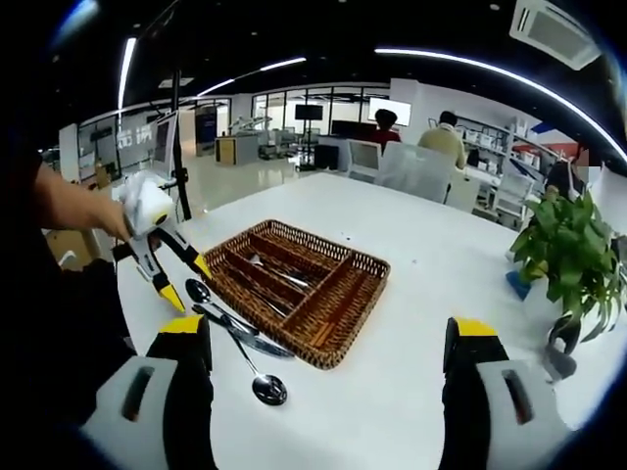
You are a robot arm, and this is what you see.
What distance is the spot at pixel (305, 111) from the camera at? No need to be exact.
Answer:
~13 feet
What distance is the spot at pixel (243, 98) from the camera at? No need to be exact.
Answer:
~18 feet
What distance is the spot at pixel (454, 89) from the camera at? No need to be exact.
Answer:
~11 feet
What distance is the spot at pixel (235, 189) from the camera at? No need to be exact.
Answer:
~11 feet
What distance is the spot at pixel (334, 165) from the camera at? No need to be exact.
Answer:
~15 feet
What distance is the spot at pixel (238, 146) from the camera at? No need to be exact.
Answer:
~15 feet
What's the spatial distance between the spot at pixel (235, 189) and the spoons @ (269, 388)? No need to be exact.
Answer:
~12 feet
Tell me the distance between the spot at pixel (346, 213) and the spot at pixel (243, 98). No need to be exact.
Answer:
~23 feet
